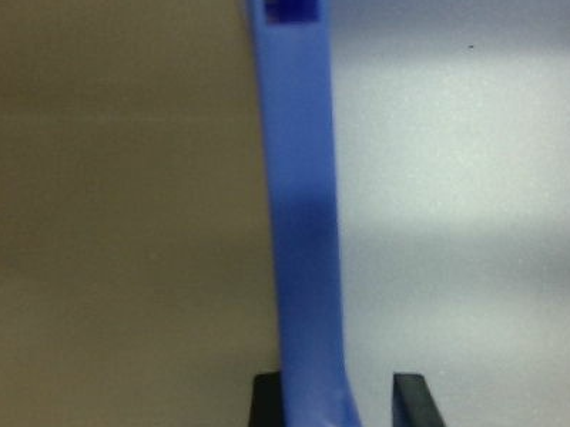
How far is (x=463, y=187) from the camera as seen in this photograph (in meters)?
0.267

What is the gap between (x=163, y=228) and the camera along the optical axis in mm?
268

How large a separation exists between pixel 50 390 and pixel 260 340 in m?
0.093

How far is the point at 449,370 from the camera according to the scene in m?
0.295

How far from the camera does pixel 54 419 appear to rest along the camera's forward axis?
0.296m

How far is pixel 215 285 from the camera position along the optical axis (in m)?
0.277

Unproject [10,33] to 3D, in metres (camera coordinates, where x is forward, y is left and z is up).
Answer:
(0.241, 0.101, 0.066)

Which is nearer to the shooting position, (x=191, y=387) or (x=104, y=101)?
(x=104, y=101)

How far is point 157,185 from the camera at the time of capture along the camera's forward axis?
0.860ft

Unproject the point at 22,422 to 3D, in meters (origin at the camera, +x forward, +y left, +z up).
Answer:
(0.295, 0.115, -0.091)

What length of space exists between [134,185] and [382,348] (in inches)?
4.99

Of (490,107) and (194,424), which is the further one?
(194,424)

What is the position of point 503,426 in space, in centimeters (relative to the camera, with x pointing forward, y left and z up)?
(30.7, -10.1, -9.8)

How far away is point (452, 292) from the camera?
28.2 cm

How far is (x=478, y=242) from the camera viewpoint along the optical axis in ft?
0.903

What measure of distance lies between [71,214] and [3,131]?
4.1 cm

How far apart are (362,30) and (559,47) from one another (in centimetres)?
7.7

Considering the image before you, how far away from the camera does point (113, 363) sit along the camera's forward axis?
0.943ft

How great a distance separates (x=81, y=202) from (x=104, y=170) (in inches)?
0.66

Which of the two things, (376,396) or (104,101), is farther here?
(376,396)

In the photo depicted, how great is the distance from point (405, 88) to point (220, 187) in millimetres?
82
